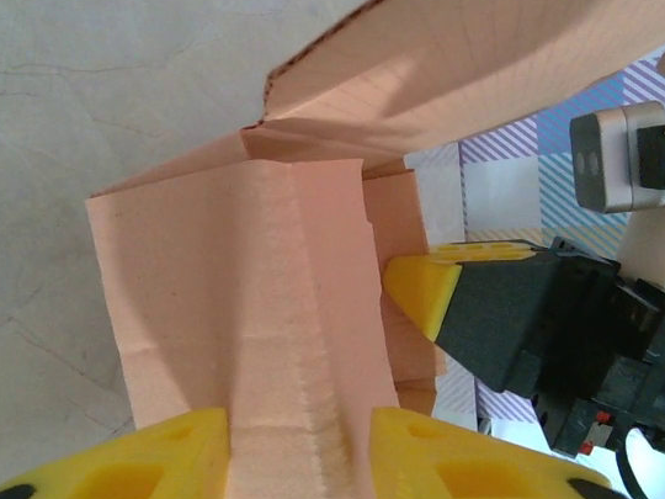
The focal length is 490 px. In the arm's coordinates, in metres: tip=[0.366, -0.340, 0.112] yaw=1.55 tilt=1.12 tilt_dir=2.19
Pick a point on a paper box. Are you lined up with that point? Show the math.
Paper box: at (243, 250)
Going straight down, the gripper lands at: (298, 432)
Offset right in the image ≈ -0.012 m
Offset up in the image ≈ 0.035 m
Image right, in the arm's axes = (cos(yaw), sin(yaw)) = (cos(1.55), sin(1.55)) = (0.021, 1.000)
Image up, in the arm's axes = (-sin(yaw), cos(yaw)) = (-1.000, 0.021)
Move = offset right × image right + offset up × image up = -0.012 × (0.021, 1.000) + 0.035 × (-1.000, 0.021) = (-0.035, -0.011) m
Goal = tip + move = (0.366, -0.340) + (-0.035, -0.011) = (0.331, -0.351) m
Distance to move = √((-0.035)² + (-0.011)²) = 0.037 m
Lined up (within 0.02 m)? 0.037 ≥ 0.02, so no
